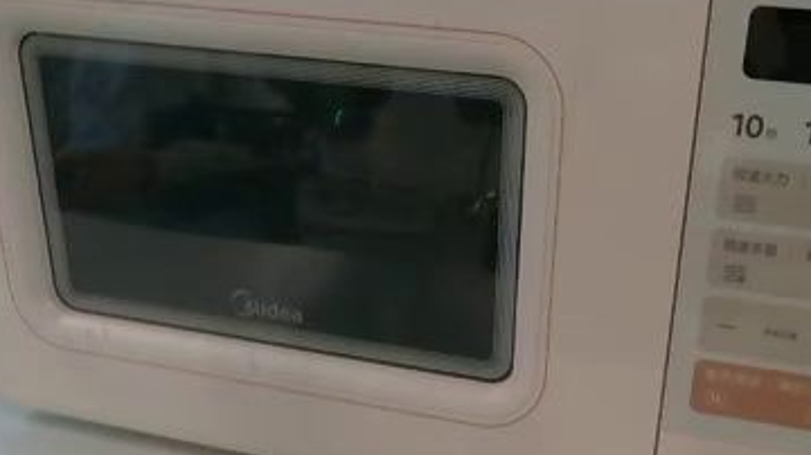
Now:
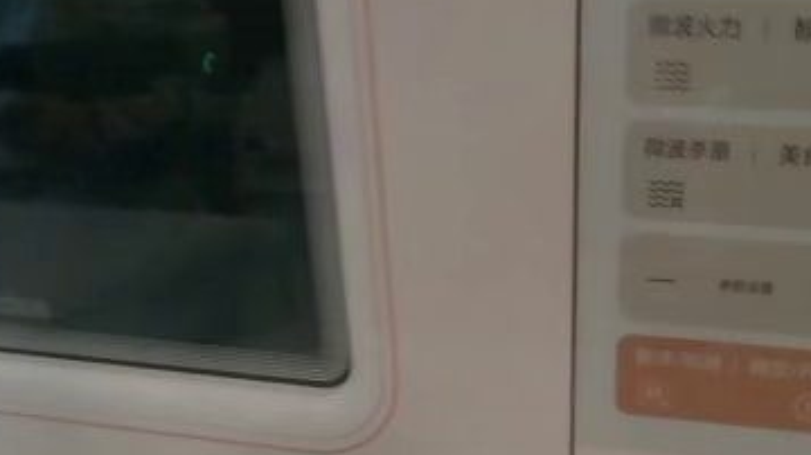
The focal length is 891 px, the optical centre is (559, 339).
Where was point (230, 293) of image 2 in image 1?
[437, 315]
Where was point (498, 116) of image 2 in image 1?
[635, 218]
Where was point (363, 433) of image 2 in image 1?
[516, 414]
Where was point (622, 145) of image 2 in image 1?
[710, 242]
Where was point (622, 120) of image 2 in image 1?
[712, 227]
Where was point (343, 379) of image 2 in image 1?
[505, 377]
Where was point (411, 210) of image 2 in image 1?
[571, 271]
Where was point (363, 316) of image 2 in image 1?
[528, 336]
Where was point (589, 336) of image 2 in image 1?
[677, 359]
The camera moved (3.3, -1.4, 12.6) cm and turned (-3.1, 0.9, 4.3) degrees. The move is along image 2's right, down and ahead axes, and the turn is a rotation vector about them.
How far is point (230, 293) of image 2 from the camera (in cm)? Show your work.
Match in image 1: (437, 315)
Lens distortion: small
Without the rotation = (437, 315) rotated by (3.1, -0.9, -4.3) degrees = (419, 276)
Parallax in x = 419 - 230 = 189 px
Pixels from centre = 419 - 559 = -140 px
Depth = (focal length * move right - pixels from centre * move ahead) / parallax = (891 * 3.3 - (-140) * 12.6) / 189 = (2940.3 - (-1764)) / 189 = 4704.3 / 189 = 24.9 cm
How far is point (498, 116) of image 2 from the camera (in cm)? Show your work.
Match in image 1: (635, 218)
Lens distortion: small
Without the rotation = (635, 218) rotated by (3.1, -0.9, -4.3) degrees = (610, 164)
Parallax in x = 610 - 498 = 112 px
Pixels from centre = 610 - 559 = 51 px
Depth = (focal length * move right - pixels from centre * move ahead) / parallax = (891 * 3.3 - 51 * 12.6) / 112 = (2940.3 - 642.6) / 112 = 2297.7 / 112 = 20.5 cm
